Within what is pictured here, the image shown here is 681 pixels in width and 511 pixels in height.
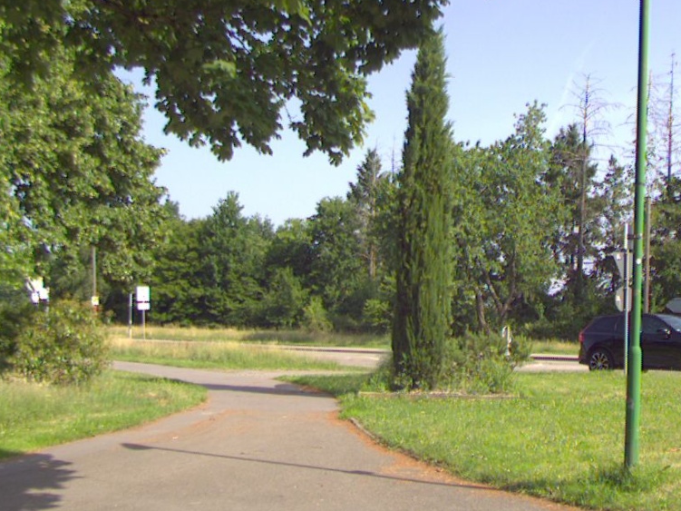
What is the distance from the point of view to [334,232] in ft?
255

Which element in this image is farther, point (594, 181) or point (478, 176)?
point (594, 181)

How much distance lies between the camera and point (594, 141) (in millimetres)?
61645

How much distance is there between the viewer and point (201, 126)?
25.5ft

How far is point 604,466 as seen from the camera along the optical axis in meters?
7.63

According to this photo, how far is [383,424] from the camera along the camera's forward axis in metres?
11.9

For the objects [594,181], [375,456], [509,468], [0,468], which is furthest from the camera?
[594,181]

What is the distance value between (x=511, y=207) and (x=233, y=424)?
3635 centimetres

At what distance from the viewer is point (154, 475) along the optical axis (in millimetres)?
8639

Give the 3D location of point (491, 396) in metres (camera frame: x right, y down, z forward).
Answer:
(2.64, 2.37, 15.54)

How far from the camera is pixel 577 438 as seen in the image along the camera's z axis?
31.1ft

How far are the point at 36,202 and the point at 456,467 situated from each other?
9.07m

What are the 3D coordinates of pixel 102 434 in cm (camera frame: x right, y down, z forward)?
(-303, 220, 1153)

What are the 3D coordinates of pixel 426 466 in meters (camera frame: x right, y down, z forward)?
(0.91, 2.13, 9.28)

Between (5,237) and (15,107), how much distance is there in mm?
2261

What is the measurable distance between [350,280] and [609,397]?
62.3 metres

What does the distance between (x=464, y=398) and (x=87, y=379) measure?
717cm

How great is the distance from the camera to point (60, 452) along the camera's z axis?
32.8 feet

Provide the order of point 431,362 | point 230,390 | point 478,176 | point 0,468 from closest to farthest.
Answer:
point 0,468 → point 431,362 → point 230,390 → point 478,176

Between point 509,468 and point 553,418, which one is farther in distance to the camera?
point 553,418

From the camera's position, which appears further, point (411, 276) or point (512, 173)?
point (512, 173)

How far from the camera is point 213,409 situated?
14481 millimetres

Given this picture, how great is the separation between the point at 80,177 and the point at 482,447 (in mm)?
9984
